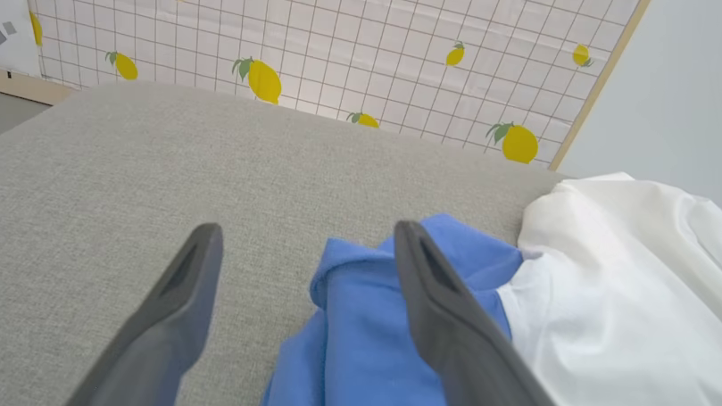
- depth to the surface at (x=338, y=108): 38.5 in.
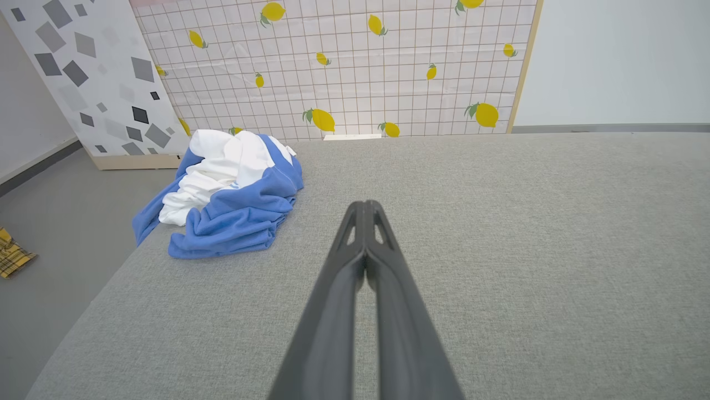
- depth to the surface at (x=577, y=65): 37.9 in.
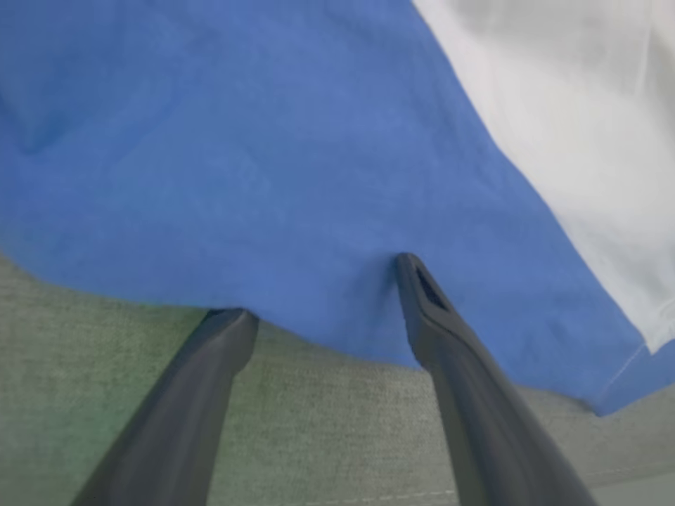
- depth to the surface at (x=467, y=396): 2.6 in.
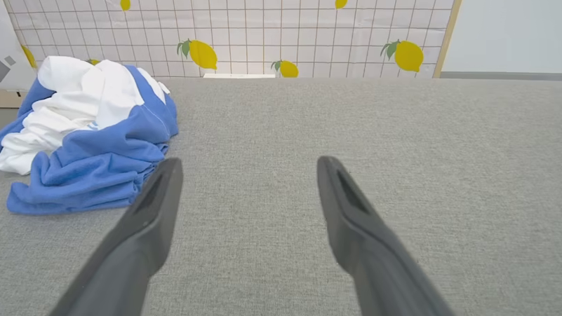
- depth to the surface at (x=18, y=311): 8.5 in.
